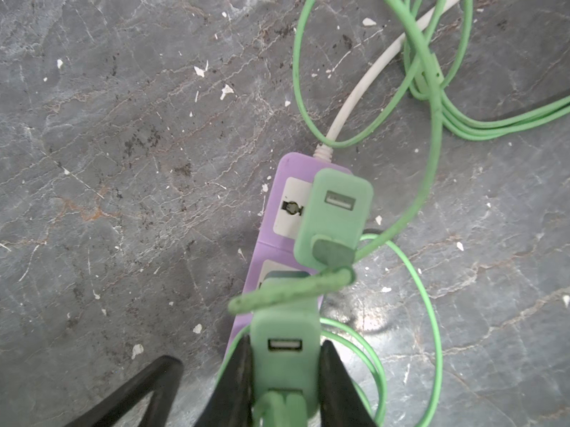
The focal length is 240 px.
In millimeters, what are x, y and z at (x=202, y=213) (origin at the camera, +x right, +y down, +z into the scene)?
(-62, 0, 182)

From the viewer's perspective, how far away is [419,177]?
0.17m

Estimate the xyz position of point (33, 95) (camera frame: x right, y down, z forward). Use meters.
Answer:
(-0.197, -0.087, 0.190)

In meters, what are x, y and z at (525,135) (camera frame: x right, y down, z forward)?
(0.166, -0.050, 0.162)

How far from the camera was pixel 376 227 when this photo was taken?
172 mm

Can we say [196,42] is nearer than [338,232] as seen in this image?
No

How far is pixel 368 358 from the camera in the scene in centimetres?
17.0

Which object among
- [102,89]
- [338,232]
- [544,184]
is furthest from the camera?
[102,89]

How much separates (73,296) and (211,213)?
129mm

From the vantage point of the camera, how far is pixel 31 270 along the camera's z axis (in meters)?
0.20

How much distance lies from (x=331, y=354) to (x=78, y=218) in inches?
8.39

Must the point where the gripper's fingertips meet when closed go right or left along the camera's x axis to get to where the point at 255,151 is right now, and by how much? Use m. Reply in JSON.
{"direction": "left", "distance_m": 0.022}

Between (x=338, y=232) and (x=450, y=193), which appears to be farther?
(x=450, y=193)

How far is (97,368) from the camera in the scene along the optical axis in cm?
19.2

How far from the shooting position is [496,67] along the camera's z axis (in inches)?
6.38

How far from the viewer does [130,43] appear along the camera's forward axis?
0.18 metres

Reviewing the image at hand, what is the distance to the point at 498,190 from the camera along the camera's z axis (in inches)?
6.46

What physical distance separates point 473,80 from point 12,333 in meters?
0.40

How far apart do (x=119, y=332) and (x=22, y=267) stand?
9.4 centimetres

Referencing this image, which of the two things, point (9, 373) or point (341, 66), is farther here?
point (9, 373)

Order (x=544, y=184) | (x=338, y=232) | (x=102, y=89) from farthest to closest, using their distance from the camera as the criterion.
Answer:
(x=102, y=89), (x=544, y=184), (x=338, y=232)

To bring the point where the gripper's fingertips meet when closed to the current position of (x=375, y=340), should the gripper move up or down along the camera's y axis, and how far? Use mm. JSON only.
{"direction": "down", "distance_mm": 37}

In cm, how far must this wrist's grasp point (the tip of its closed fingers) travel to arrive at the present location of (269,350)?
1.4

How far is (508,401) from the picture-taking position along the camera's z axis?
0.17 meters

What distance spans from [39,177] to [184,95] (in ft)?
0.43

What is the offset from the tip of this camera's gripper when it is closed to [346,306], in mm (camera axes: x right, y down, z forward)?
(45, 14, 80)

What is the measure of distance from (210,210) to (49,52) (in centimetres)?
17.1
